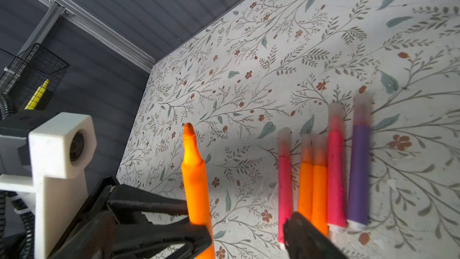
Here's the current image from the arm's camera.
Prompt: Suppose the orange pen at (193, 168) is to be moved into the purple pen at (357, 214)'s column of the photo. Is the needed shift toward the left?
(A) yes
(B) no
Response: B

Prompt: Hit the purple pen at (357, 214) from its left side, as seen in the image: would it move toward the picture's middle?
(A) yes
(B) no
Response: B

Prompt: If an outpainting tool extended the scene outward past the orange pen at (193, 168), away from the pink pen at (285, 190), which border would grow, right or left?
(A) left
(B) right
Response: A

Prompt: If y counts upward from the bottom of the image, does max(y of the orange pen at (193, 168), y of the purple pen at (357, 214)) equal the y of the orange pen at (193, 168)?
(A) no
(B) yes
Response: B

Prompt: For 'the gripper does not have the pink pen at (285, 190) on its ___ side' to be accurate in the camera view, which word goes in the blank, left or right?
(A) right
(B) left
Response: B

